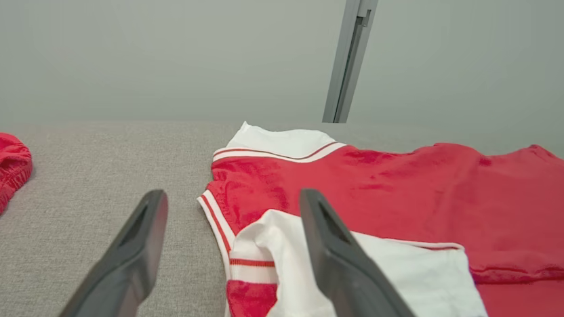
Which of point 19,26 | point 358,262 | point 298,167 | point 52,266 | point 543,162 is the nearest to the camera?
point 358,262

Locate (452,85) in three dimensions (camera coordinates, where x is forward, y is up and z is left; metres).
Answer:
(0.869, 0.177, -0.415)

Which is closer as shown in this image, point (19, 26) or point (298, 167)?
point (298, 167)

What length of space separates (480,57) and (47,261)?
94.6 cm

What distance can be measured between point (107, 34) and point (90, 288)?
72.5 cm

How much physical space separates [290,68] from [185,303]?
2.098 ft

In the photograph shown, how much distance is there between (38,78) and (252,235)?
28.12 inches

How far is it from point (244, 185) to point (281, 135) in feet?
0.47

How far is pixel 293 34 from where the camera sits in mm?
729

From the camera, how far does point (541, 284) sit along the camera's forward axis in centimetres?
25.4

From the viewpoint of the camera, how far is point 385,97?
855mm

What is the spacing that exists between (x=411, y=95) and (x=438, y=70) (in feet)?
0.26

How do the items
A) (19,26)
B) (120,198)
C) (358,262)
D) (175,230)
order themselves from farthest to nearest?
1. (19,26)
2. (120,198)
3. (175,230)
4. (358,262)

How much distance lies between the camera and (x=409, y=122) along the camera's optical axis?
2.952 ft

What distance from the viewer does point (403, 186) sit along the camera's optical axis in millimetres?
342

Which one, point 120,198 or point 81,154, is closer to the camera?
point 120,198

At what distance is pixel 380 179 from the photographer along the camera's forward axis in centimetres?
34.7

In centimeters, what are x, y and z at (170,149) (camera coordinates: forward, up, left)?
(37.7, 1.1, 13.0)

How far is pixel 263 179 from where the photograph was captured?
1.047 ft

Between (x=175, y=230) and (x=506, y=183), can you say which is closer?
(x=175, y=230)

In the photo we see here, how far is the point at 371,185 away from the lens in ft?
1.09

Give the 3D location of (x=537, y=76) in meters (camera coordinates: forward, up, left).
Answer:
(0.895, 0.203, -0.635)

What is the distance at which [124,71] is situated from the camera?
2.273 feet
